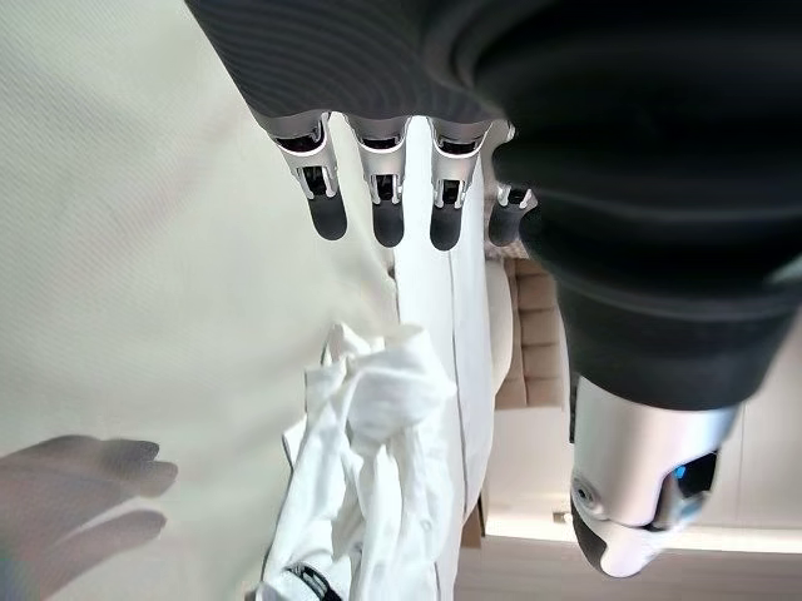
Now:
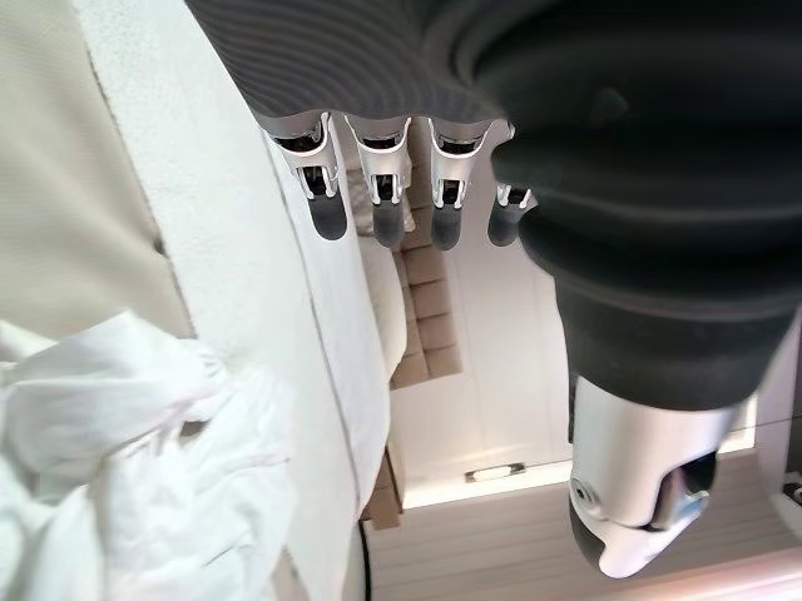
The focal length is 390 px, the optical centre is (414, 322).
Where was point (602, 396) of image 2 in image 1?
on the gripper
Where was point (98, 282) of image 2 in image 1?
[371, 300]
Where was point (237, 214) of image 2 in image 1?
[425, 246]
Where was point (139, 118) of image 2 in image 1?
hidden
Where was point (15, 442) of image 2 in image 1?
[352, 408]
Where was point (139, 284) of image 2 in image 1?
[385, 303]
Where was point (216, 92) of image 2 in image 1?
[420, 146]
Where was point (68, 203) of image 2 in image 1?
[363, 243]
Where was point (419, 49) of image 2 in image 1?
on the gripper
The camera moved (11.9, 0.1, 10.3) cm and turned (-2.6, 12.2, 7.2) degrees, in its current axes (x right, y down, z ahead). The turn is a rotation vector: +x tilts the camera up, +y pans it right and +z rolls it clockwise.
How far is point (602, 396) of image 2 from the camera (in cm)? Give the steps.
In image 1: it moves with the camera, so can't triangulate
Depth: about 6.7 cm
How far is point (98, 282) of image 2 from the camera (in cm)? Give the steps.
In image 1: (371, 300)
Lens distortion: small
Corrected for the turn = (371, 300) rotated by (2.6, -12.2, -7.2) degrees = (280, 292)
Disparity in x = 280 - 98 = 182 px
Pixels from centre = 280 - 414 = -134 px
Depth = (focal length * move right - pixels from centre * move ahead) / disparity = (390 * 11.9 - (-134) * 10.3) / 182 = (4641 - (-1380.2)) / 182 = 6021.2 / 182 = 33.1 cm
